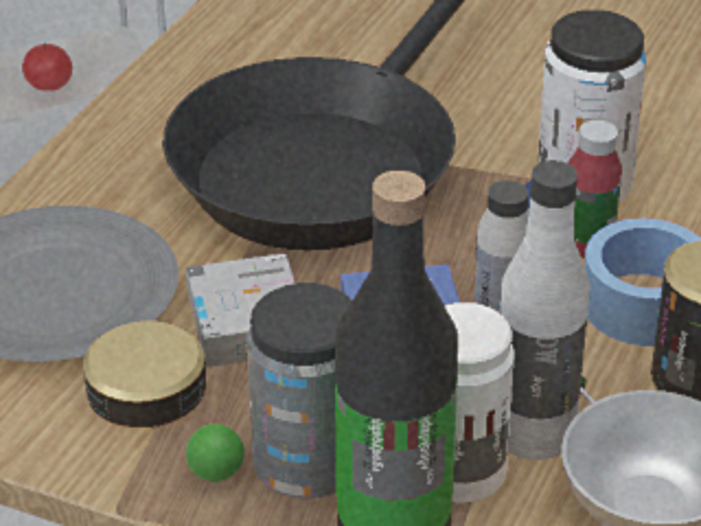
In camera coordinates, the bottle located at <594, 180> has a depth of 1.5 m.
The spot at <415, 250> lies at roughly 1.1 m from the camera.
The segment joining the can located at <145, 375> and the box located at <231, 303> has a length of 0.1 m.
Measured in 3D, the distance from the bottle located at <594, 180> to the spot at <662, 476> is 0.3 m.
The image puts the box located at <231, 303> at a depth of 1.4 m.
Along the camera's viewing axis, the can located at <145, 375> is 1.4 m out.
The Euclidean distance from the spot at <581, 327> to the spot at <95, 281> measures 0.4 m.
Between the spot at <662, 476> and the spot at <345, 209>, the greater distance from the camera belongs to the spot at <345, 209>.
